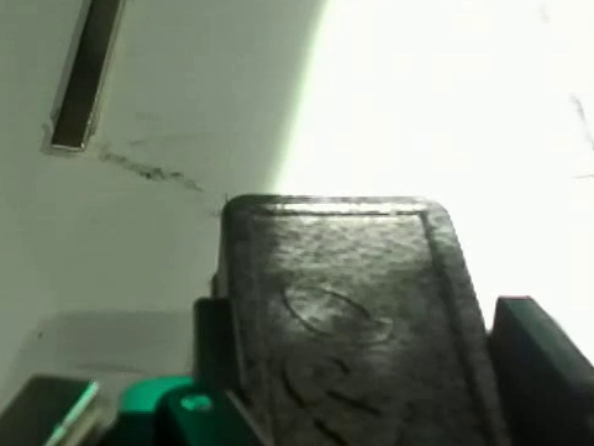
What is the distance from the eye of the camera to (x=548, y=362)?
14.4 centimetres

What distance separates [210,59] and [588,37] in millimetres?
112

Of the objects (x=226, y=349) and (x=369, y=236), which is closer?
(x=226, y=349)

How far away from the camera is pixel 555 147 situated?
26.2 centimetres

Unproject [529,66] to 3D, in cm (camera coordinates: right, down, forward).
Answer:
(6.7, -4.6, 27.5)

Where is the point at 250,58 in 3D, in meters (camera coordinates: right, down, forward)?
(-0.014, -0.049, 0.272)

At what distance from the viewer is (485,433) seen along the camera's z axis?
0.496 ft

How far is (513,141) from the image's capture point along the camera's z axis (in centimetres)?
26.3

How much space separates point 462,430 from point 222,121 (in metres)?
0.135

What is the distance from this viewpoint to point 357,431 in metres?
0.150

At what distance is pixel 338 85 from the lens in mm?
269

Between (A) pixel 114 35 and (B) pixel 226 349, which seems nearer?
(B) pixel 226 349

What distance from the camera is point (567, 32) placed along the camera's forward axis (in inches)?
11.06

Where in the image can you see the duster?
(364, 367)

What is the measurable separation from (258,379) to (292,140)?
0.392 ft

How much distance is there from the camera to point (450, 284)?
0.168 metres

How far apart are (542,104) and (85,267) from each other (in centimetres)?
13.8

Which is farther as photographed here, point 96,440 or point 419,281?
point 419,281
